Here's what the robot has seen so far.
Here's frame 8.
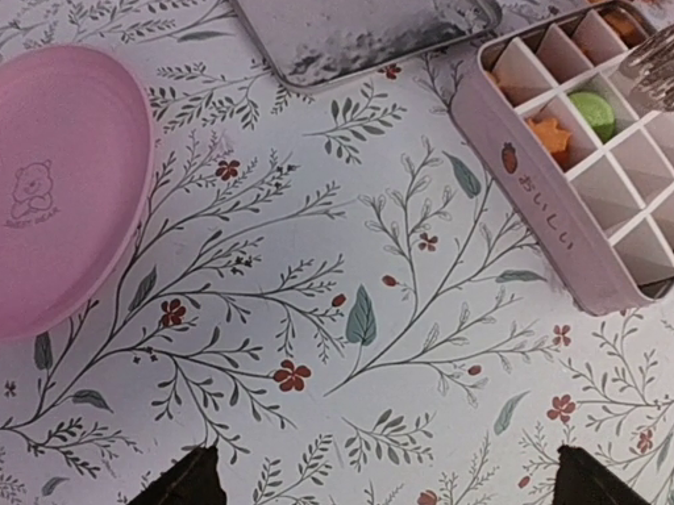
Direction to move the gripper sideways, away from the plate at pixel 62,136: right.
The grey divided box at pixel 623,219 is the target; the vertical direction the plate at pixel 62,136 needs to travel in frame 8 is down.
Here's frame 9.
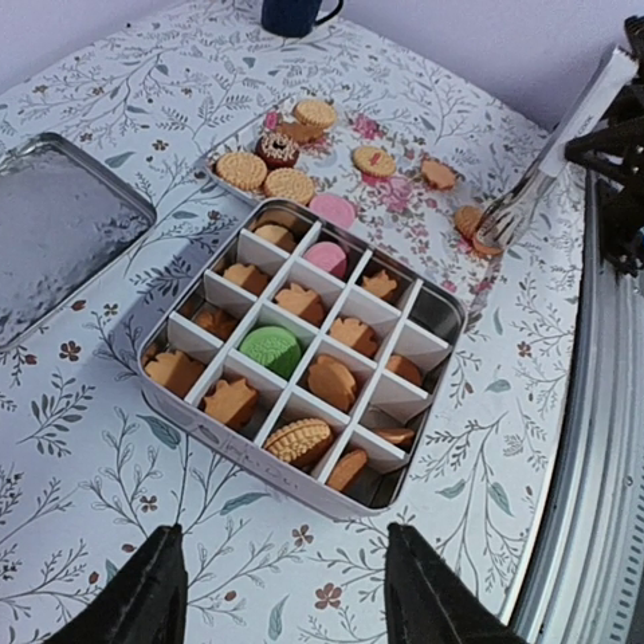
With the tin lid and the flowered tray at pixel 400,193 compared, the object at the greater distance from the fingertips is the flowered tray.
